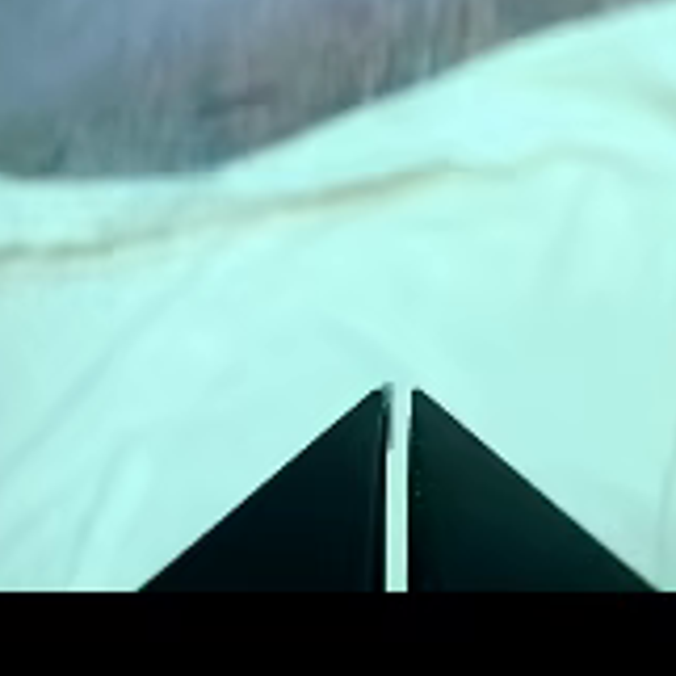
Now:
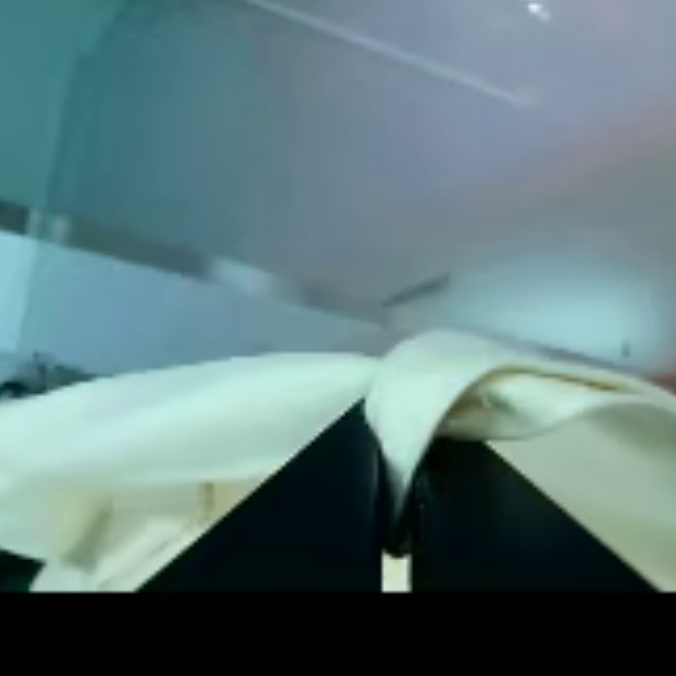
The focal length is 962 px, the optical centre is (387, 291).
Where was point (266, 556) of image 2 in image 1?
on the gripper
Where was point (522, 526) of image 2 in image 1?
on the gripper
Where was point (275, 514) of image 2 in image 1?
on the gripper
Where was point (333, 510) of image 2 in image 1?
on the gripper
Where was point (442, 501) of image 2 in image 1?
on the gripper
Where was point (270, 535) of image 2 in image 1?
on the gripper
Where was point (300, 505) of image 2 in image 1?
on the gripper
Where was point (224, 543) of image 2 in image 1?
on the gripper
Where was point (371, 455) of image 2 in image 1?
on the gripper
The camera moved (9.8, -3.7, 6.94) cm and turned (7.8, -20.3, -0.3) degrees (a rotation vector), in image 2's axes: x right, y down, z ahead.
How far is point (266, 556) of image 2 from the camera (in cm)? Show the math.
Same point in image 1: it moves with the camera, so can't triangulate
Depth by eye ~ 10.6 cm
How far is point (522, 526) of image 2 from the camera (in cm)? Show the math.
Same point in image 1: it moves with the camera, so can't triangulate
Depth by eye ~ 11.5 cm
